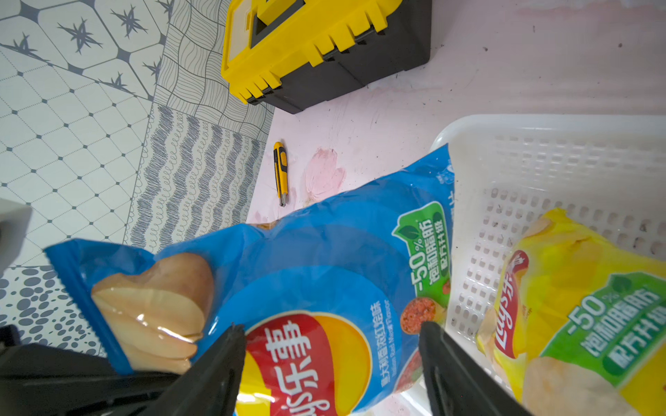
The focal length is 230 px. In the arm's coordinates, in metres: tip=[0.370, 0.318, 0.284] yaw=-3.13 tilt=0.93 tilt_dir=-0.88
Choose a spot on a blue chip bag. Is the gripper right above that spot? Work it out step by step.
Blue chip bag: pixel (334, 314)
Going straight down, the gripper lands at: (373, 319)
Gap right in the picture: about -0.012 m
Gap up in the picture: about 0.003 m
Picture right, in the arm's axes = (cos(yaw), sin(yaw)) = (cos(-3.13), sin(-3.13)) = (-1.000, -0.012)
Picture up, in the arm's axes = (-sin(yaw), cos(yaw)) = (0.012, -1.000)
Move = gap right * picture right + gap up * picture up = -0.012 * (-1.000, -0.012) + 0.003 * (0.012, -1.000) = (0.012, -0.003) m
New position = tip + move = (0.370, 0.318) + (0.012, -0.003) = (0.382, 0.315) m
Distance to move = sqrt(0.012^2 + (-0.003)^2) = 0.012 m
Lined up (within 0.02 m)? 0.012 < 0.02, so yes
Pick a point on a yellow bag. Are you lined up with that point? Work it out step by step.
Yellow bag: pixel (570, 338)
Going straight down, the gripper lands at: (373, 319)
Gap right in the picture: about 0.076 m
Gap up in the picture: about -0.009 m
Picture right, in the arm's axes = (cos(yaw), sin(yaw)) = (cos(-3.13), sin(-3.13)) = (-1.000, -0.012)
Picture up, in the arm's axes = (-sin(yaw), cos(yaw)) = (0.012, -1.000)
Move = gap right * picture right + gap up * picture up = 0.076 * (-1.000, -0.012) + (-0.009) * (0.012, -1.000) = (-0.076, 0.008) m
New position = tip + move = (0.370, 0.318) + (-0.076, 0.008) = (0.294, 0.326) m
Distance to move = sqrt((-0.076)^2 + 0.008^2) = 0.076 m
Lined up (within 0.02 m)? 0.076 >= 0.02, so no
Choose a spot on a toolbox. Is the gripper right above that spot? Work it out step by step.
Toolbox: pixel (306, 51)
Going straight down, the gripper lands at: (373, 319)
Gap right in the picture: about -0.138 m
Gap up in the picture: about 0.289 m
Picture right, in the arm's axes = (cos(yaw), sin(yaw)) = (cos(-3.13), sin(-3.13)) = (-1.000, -0.012)
Picture up, in the arm's axes = (-sin(yaw), cos(yaw)) = (0.012, -1.000)
Move = gap right * picture right + gap up * picture up = -0.138 * (-1.000, -0.012) + 0.289 * (0.012, -1.000) = (0.141, -0.287) m
New position = tip + move = (0.370, 0.318) + (0.141, -0.287) = (0.511, 0.031) m
Distance to move = sqrt(0.141^2 + (-0.287)^2) = 0.320 m
Lined up (within 0.02 m)? 0.320 >= 0.02, so no
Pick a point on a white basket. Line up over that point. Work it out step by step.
White basket: pixel (530, 163)
Going straight down, the gripper lands at: (373, 319)
Gap right in the picture: about 0.077 m
Gap up in the picture: about 0.115 m
Picture right, in the arm's axes = (cos(yaw), sin(yaw)) = (cos(-3.13), sin(-3.13)) = (-1.000, -0.012)
Picture up, in the arm's axes = (-sin(yaw), cos(yaw)) = (0.012, -1.000)
Move = gap right * picture right + gap up * picture up = 0.077 * (-1.000, -0.012) + 0.115 * (0.012, -1.000) = (-0.076, -0.116) m
New position = tip + move = (0.370, 0.318) + (-0.076, -0.116) = (0.294, 0.202) m
Distance to move = sqrt((-0.076)^2 + (-0.116)^2) = 0.139 m
Lined up to begin with (within 0.02 m)? 0.139 >= 0.02, so no
